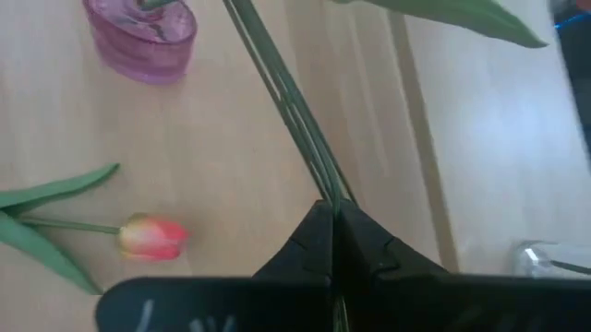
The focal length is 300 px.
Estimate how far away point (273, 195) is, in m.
0.281
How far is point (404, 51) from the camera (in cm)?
18.4
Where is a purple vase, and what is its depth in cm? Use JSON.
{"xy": [144, 40], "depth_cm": 18.9}
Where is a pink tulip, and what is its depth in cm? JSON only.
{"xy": [152, 236], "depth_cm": 20.2}
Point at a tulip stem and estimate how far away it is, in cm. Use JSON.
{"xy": [35, 221], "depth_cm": 19.5}
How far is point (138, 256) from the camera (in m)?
0.201
